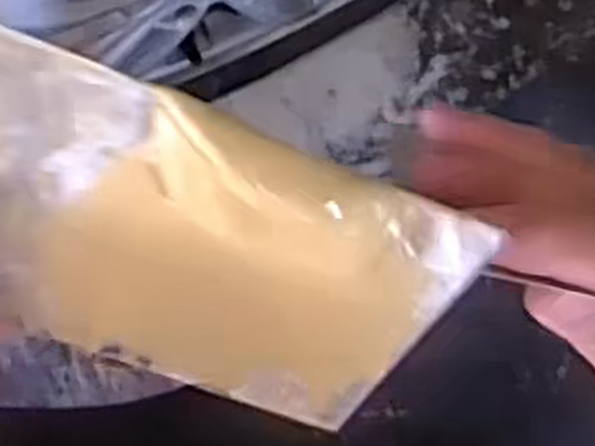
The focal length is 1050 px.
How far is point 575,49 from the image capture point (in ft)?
3.173

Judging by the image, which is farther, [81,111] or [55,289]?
[55,289]

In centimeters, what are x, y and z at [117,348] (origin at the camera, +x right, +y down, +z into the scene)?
(-4.3, 3.0, 25.2)

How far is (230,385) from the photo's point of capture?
0.262 meters

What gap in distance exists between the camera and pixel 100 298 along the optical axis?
0.241 metres

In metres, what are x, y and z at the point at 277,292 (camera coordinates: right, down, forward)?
(-0.005, 0.016, 0.239)

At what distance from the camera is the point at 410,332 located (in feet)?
0.843

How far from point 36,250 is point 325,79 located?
28.40 inches

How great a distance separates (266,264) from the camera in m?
0.228

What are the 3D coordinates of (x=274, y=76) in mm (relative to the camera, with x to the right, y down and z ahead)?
(-20, -129, 929)

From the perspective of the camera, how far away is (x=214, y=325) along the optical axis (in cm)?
24.9

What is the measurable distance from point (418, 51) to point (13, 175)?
0.766m

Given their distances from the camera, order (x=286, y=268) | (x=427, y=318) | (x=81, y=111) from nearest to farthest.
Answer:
(x=81, y=111) < (x=286, y=268) < (x=427, y=318)

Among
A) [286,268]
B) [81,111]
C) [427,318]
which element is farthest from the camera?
[427,318]

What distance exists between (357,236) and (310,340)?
37 mm

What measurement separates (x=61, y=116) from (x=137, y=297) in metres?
0.052

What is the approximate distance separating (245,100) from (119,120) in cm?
72.8

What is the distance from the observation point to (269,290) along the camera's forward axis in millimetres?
239

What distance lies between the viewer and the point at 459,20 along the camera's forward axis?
0.957m

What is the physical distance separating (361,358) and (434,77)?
2.350ft

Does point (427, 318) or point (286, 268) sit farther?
point (427, 318)

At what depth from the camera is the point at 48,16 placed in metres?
0.531
